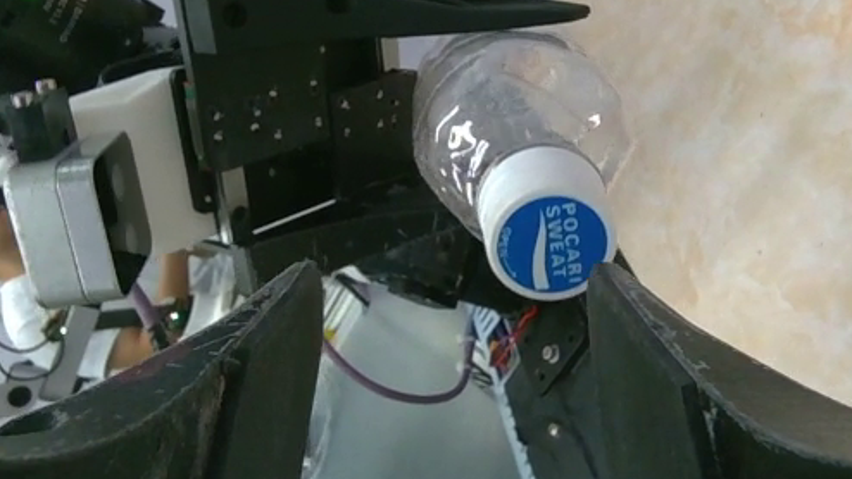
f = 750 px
Would the fingertips overshoot the level of the labelled bottle at pixel (523,145) were the gripper moved 90 millimetres forward along its axis? yes
Which side should the gripper move toward to decrease its distance from the labelled bottle at pixel (523,145)? right
